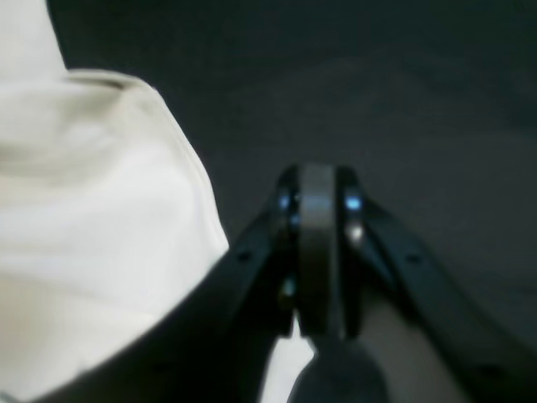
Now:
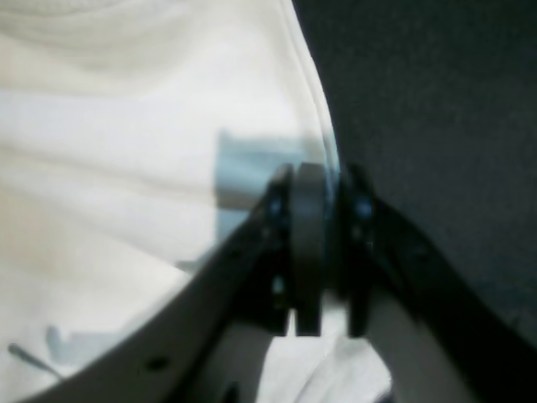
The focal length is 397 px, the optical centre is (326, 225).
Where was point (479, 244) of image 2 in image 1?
hidden
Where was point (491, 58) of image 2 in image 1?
[323, 125]
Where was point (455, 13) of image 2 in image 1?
[292, 102]
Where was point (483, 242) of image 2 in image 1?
hidden
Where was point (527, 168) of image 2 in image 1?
[369, 189]
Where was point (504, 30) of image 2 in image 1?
[327, 106]
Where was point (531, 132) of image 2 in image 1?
[364, 166]
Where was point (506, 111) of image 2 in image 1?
[343, 155]
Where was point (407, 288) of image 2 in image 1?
on the gripper
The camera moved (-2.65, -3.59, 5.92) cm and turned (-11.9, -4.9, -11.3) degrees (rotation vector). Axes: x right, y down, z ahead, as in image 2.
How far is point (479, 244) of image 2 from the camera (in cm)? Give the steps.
Match in image 1: hidden, so can't triangulate
Depth by eye ≈ 15.7 cm
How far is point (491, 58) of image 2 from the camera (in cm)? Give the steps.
Match in image 1: (323, 125)
Lens distortion: small
With the camera's turn undone = (323, 125) rotated by (11.9, 4.9, 11.3) degrees = (388, 36)
Parallax in x = 388 − 491 = -103 px
Pixels from centre = 388 − 326 = 62 px
Depth = (focal length × move right − pixels from centre × move ahead) / parallax = (397 × (-2.65) − 62 × 5.92) / (-103) = (-1052.05 − 367.04) / (-103) = -1419.09 / (-103) = 13.8 cm
